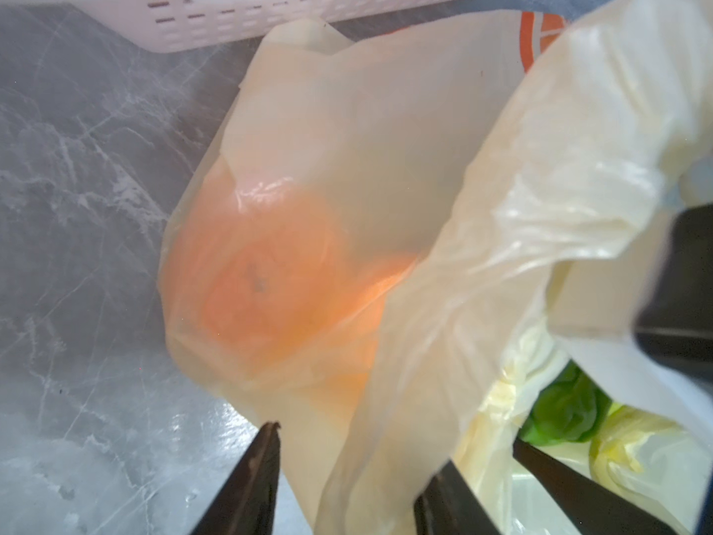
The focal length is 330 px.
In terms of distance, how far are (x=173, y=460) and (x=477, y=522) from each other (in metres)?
0.160

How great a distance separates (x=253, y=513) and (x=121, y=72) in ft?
0.583

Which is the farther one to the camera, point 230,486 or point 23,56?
point 23,56

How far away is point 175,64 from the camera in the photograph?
0.509ft

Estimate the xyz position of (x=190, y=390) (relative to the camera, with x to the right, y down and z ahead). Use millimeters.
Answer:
(-83, 57, 167)

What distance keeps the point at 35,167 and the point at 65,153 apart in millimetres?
13

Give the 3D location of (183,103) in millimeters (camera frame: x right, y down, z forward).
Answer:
(-85, -75, 157)

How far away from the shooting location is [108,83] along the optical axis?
0.148m

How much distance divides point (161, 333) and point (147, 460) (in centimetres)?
5.8

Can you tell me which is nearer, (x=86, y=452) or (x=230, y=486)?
(x=230, y=486)

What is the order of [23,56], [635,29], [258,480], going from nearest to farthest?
[635,29]
[258,480]
[23,56]

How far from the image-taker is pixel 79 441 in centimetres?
15.4

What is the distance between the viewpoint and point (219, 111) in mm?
162

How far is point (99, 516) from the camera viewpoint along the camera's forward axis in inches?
6.24

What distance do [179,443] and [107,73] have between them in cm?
16.9

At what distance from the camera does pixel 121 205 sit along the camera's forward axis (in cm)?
15.3

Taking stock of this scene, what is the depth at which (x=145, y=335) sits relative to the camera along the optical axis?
15.9cm

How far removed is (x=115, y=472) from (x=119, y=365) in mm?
47

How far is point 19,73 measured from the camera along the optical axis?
0.451 ft

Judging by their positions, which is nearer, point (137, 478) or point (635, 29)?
point (635, 29)

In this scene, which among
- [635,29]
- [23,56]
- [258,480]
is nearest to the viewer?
[635,29]

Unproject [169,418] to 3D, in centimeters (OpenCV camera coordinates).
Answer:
(-9.2, 6.9, 16.5)

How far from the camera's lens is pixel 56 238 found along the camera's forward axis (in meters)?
0.146
